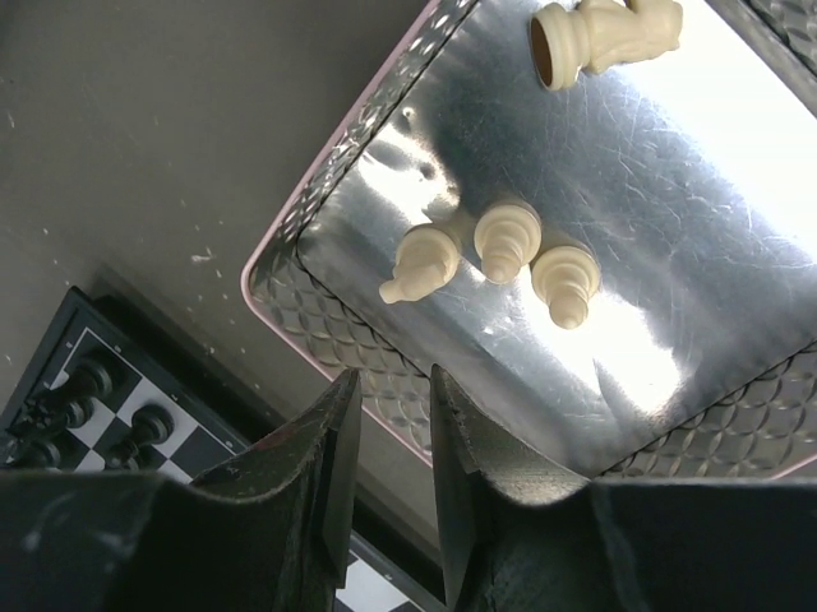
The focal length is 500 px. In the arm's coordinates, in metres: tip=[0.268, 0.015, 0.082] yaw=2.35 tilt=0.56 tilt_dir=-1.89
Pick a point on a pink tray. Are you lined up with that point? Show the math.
Pink tray: at (335, 230)
Going straight down, the gripper lands at: (441, 301)
Offset right in the image ≈ -0.046 m
Offset up in the image ≈ 0.027 m
Image right, in the arm's axes = (cos(yaw), sin(yaw)) = (cos(2.35), sin(2.35)) = (-0.703, 0.711)
Image up, in the arm's axes = (-sin(yaw), cos(yaw)) = (-0.711, -0.703)
Move = offset right × image right + offset up × image up = -0.046 × (-0.703, 0.711) + 0.027 × (-0.711, -0.703) = (0.013, -0.052) m
New position = tip + move = (0.268, 0.015) + (0.013, -0.052) = (0.281, -0.037) m
Length of the move = √(0.013² + (-0.052)²) = 0.054 m
Lined up (within 0.02 m)? 0.054 ≥ 0.02, so no
